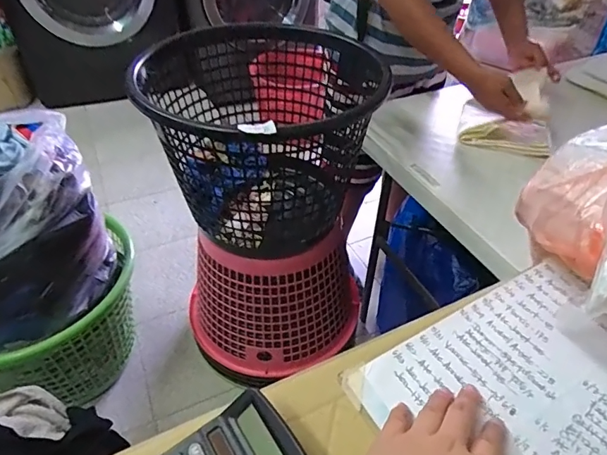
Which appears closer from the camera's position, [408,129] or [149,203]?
[408,129]

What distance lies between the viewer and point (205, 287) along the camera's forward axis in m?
1.050

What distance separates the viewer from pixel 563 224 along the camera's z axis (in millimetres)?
362

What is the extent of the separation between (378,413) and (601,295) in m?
0.191

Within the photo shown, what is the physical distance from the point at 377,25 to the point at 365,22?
0.112 ft

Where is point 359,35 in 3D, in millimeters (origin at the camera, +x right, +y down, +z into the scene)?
(130, -449, 1035)

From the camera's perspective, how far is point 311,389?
0.380 meters

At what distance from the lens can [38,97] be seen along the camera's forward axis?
2.194m

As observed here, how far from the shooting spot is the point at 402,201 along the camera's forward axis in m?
1.251

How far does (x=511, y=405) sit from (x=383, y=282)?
3.463 ft

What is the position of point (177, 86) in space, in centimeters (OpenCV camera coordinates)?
(-25.6, -28.7, 89.9)

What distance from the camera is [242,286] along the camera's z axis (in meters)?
0.944

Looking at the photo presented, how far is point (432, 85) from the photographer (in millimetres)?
1240

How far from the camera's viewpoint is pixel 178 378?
116.4cm

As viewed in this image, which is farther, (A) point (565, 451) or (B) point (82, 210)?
(B) point (82, 210)

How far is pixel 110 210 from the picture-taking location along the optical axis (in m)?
1.658

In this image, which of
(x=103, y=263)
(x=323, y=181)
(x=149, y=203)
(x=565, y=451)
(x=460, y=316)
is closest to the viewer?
(x=565, y=451)

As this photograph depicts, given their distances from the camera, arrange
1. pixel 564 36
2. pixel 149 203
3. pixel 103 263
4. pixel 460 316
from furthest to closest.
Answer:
1. pixel 149 203
2. pixel 564 36
3. pixel 103 263
4. pixel 460 316

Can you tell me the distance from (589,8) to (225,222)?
4.330 feet

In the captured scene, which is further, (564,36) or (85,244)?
(564,36)

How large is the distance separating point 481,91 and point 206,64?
1.829 feet

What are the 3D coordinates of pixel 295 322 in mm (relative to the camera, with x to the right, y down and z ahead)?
(-19, 218, 1013)

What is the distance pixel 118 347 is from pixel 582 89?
1.354 metres
